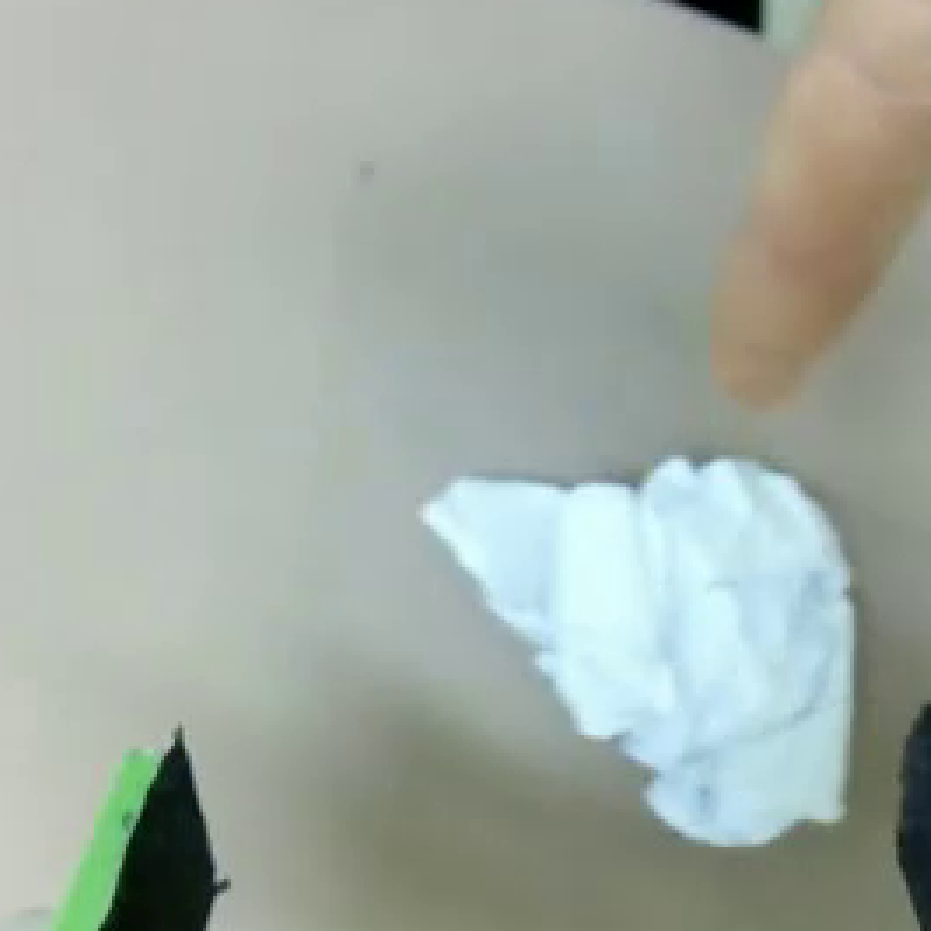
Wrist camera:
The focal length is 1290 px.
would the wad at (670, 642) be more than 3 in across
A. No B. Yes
A
